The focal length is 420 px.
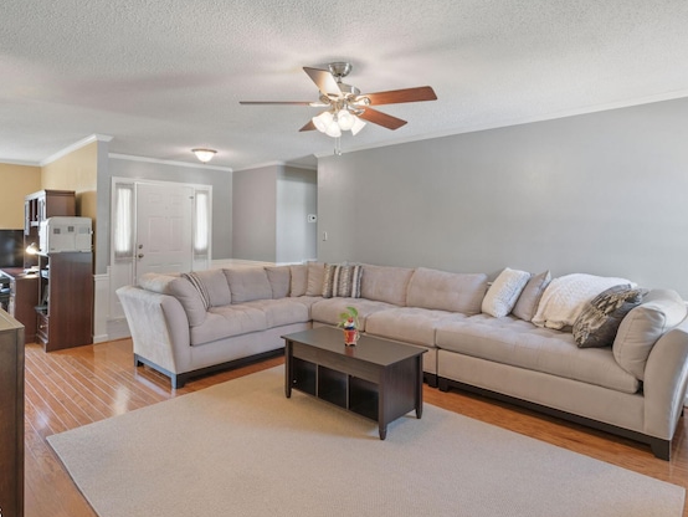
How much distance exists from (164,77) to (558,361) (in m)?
3.56

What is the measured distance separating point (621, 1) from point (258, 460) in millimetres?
3148

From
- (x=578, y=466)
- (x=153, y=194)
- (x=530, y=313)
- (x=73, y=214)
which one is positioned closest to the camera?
(x=578, y=466)

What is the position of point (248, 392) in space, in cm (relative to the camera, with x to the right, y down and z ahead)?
(-80, 112, 362)

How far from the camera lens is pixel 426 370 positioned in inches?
152

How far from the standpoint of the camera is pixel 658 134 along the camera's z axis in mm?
3428

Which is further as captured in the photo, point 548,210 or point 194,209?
point 194,209

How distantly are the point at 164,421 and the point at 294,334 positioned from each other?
113 centimetres

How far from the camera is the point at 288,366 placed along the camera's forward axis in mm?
3503

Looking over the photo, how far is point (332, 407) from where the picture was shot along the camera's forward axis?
3.32 m

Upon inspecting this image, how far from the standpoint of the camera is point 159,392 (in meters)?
3.65

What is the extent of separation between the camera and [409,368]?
3.05m

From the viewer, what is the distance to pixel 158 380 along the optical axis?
3927 millimetres

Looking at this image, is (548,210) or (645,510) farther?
(548,210)

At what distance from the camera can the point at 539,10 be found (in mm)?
2108

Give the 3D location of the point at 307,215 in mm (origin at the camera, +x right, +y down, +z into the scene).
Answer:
(-666, -790, 7674)

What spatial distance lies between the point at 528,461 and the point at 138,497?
7.16 feet

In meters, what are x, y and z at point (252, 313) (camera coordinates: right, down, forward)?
(-0.94, 0.56, 4.37)

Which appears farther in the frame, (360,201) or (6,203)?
(6,203)

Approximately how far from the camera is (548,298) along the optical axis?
12.0 feet

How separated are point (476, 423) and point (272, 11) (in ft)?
9.71

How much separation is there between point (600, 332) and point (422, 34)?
2.34m

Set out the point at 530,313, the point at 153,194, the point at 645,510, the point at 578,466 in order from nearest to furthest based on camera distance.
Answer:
the point at 645,510
the point at 578,466
the point at 530,313
the point at 153,194
